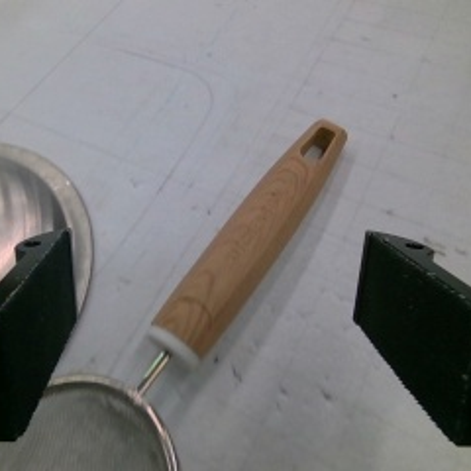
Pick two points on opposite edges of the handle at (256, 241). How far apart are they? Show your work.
Physical size ≈ 2.3 cm
Edges: (228, 221), (277, 256)
Apparent size = √((277 - 228)² + (256 - 221)²) = 60 px
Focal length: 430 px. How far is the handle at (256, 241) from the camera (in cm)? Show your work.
Depth = focal length · physical size / apparent size = 430 · 2.3 / 60 = 16.5 cm
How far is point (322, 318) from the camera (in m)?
0.157
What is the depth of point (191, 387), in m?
0.149
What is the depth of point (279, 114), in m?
0.210
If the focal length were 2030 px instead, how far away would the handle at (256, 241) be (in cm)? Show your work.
Depth = focal length · physical size / apparent size = 2030 · 2.3 / 60 = 77.8 cm
